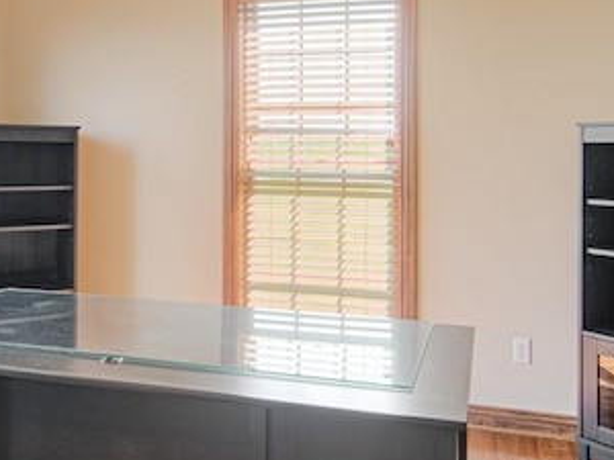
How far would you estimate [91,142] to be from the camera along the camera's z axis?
4014mm

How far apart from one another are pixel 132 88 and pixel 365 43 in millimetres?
1394

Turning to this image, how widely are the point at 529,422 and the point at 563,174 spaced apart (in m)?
1.25

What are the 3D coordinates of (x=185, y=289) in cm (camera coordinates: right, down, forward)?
(-70, 33, 393)

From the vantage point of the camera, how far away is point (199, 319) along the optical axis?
7.29 feet

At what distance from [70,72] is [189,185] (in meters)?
1.03

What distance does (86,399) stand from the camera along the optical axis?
6.25 ft

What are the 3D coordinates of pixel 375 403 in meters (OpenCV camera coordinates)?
(0.15, 0.39, 1.56)

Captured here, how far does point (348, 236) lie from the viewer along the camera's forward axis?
12.0 feet

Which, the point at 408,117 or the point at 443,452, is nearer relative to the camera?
the point at 443,452

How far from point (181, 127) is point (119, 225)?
2.30ft

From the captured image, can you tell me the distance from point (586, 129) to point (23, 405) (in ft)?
8.00

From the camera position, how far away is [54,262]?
405 centimetres

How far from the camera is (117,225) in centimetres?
403

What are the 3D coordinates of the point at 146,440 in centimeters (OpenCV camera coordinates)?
(-43, 56, 186)

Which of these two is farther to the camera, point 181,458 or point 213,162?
point 213,162

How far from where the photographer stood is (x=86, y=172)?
4.04 meters

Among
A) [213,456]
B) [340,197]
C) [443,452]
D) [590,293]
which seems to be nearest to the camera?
[443,452]

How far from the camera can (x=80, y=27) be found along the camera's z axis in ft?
13.1

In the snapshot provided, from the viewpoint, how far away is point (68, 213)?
3.93 metres

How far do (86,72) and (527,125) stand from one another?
252cm

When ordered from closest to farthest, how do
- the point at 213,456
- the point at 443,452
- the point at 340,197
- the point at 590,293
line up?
the point at 443,452, the point at 213,456, the point at 590,293, the point at 340,197

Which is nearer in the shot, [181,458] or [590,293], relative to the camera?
[181,458]
